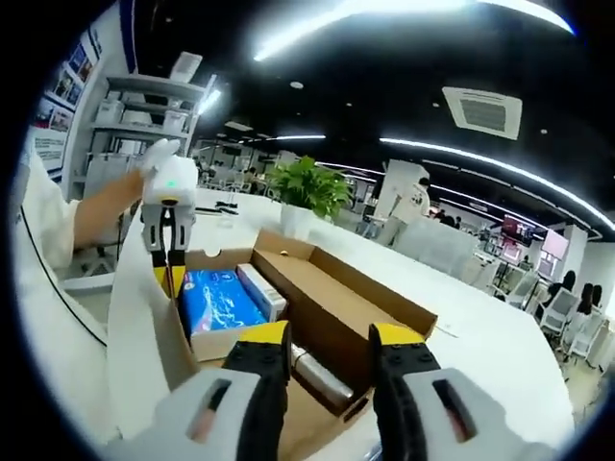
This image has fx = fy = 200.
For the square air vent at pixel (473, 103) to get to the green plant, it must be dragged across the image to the left.
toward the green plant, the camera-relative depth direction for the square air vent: closer
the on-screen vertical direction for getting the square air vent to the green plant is down
